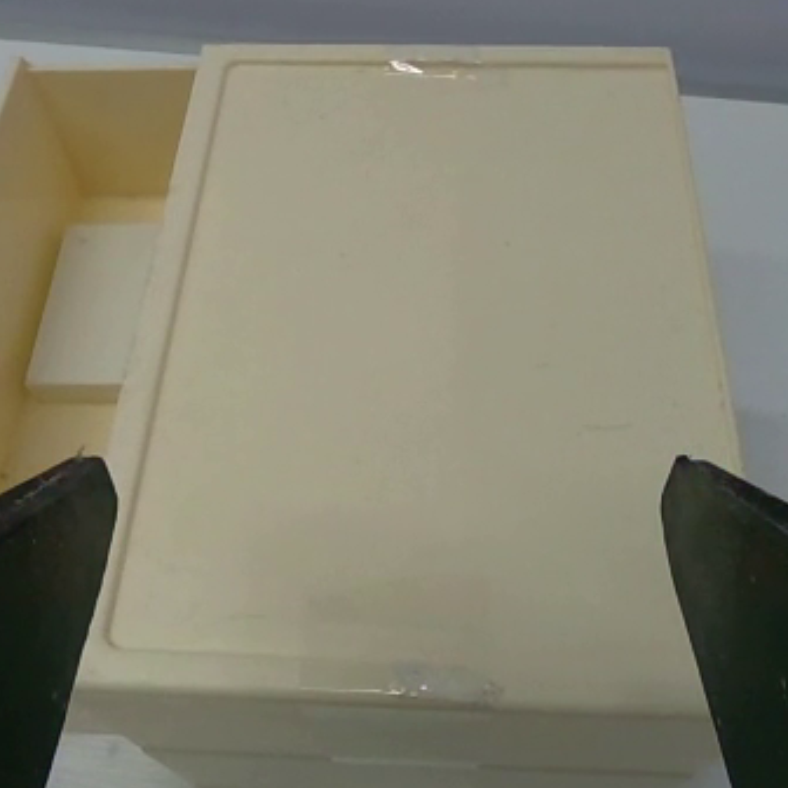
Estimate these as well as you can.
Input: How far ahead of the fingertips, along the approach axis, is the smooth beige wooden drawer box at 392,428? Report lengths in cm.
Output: Still 6 cm.
